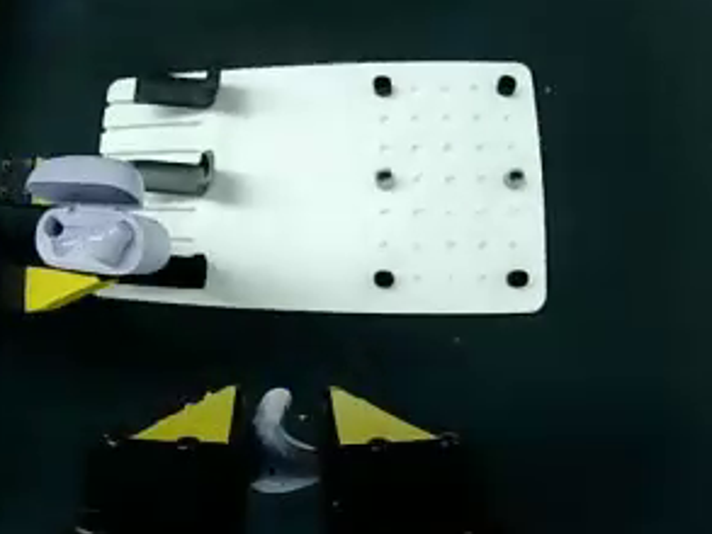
The camera is separated from the surface at (x=458, y=20) by 12.6in.
Measured point to point, the surface at (x=645, y=175) and the surface at (x=100, y=416) are 16.1in apart.
The surface at (x=181, y=219) sits 12.5in from the camera.
The surface at (x=645, y=175) has a depth from the camera of 12.0in.
The distance between the lens and the surface at (x=309, y=243) is 12.3in.
The distance from the camera to the surface at (x=645, y=442) is 11.6in.
